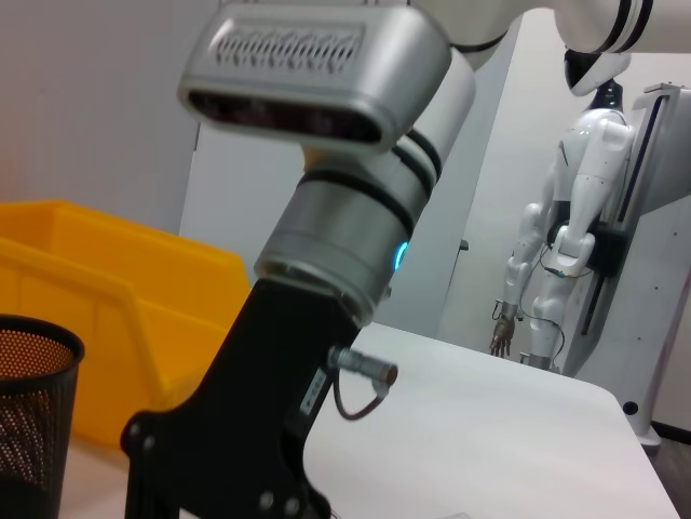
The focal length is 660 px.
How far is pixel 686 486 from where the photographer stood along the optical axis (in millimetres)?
2258

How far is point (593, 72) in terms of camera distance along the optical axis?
1.91 meters

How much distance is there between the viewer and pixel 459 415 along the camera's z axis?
622mm

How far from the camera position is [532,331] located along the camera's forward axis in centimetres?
188.7

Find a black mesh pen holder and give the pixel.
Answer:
(32, 416)

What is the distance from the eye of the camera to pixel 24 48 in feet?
1.74

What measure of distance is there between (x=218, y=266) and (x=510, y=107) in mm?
2251

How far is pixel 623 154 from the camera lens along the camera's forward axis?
71.87 inches

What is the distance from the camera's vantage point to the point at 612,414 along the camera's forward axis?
0.72 meters

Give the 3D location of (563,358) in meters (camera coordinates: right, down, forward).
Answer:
(0.671, 0.288, 1.975)

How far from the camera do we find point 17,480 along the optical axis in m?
0.31

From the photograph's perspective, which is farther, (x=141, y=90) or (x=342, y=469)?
(x=141, y=90)

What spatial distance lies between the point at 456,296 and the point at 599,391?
6.385 ft

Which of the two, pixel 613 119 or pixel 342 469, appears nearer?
pixel 342 469

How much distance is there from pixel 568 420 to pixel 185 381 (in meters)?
0.42

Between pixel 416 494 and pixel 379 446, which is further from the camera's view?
pixel 379 446

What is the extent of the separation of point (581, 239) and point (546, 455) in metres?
1.35

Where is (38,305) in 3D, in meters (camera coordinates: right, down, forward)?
(-0.196, 0.028, 0.433)
